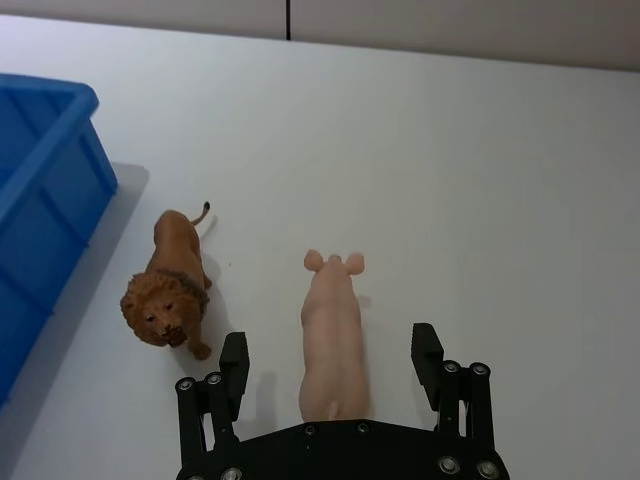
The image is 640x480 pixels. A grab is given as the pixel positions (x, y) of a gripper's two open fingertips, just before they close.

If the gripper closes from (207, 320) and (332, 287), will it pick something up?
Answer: No

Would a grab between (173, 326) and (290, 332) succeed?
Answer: No

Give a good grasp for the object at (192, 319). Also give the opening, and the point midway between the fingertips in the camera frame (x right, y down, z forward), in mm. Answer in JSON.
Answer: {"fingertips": [[121, 271], [241, 283]], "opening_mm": 60, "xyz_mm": [-68, 18, 195]}

